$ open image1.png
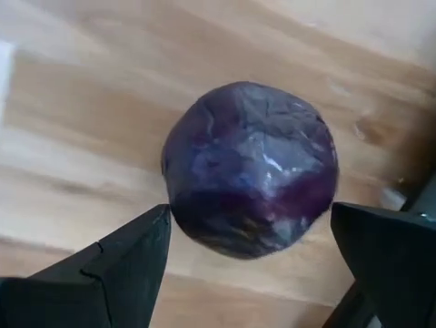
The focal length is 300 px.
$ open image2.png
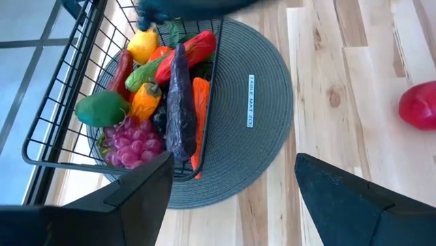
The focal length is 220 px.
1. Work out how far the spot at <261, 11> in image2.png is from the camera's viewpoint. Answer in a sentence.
The range from the camera to the spot at <261, 11> in image2.png is 438 mm.
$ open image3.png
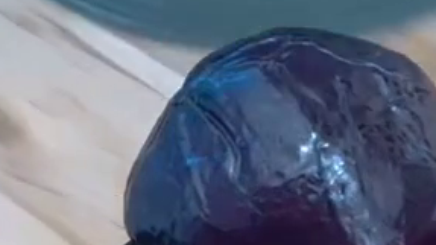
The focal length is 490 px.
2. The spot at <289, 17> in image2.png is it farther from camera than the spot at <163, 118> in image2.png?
yes
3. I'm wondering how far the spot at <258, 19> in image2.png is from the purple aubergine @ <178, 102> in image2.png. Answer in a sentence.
A straight line from the purple aubergine @ <178, 102> in image2.png to the spot at <258, 19> in image2.png would be 261 mm long.
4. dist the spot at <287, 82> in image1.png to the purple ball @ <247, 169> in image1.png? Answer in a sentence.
In the real scene, the spot at <287, 82> in image1.png and the purple ball @ <247, 169> in image1.png are separated by 60 mm, point to point.
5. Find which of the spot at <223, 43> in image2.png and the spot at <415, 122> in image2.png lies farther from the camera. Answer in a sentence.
Of the spot at <223, 43> in image2.png and the spot at <415, 122> in image2.png, the more remote from the camera is the spot at <223, 43> in image2.png.
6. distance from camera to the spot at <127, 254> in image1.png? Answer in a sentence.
The spot at <127, 254> in image1.png has a depth from the camera of 68 mm.
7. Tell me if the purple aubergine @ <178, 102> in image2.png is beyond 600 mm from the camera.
no
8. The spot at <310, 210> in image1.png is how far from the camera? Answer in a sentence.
Along the camera's viewing axis, the spot at <310, 210> in image1.png is 96 mm out.
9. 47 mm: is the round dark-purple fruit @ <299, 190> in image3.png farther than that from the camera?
yes
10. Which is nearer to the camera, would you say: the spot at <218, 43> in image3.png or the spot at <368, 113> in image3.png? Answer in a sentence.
Between the spot at <218, 43> in image3.png and the spot at <368, 113> in image3.png, the one more in the foreground is the spot at <368, 113> in image3.png.
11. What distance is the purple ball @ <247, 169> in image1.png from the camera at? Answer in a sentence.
Relative to the camera, the purple ball @ <247, 169> in image1.png sits at a depth of 88 mm.
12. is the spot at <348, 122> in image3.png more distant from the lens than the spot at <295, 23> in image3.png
no
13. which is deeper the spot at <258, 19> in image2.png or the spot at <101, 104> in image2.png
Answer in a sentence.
Of the spot at <258, 19> in image2.png and the spot at <101, 104> in image2.png, the more remote from the camera is the spot at <258, 19> in image2.png.
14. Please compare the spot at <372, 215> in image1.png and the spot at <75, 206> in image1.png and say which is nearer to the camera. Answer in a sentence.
Of the spot at <372, 215> in image1.png and the spot at <75, 206> in image1.png, the camera is closer to the spot at <372, 215> in image1.png.
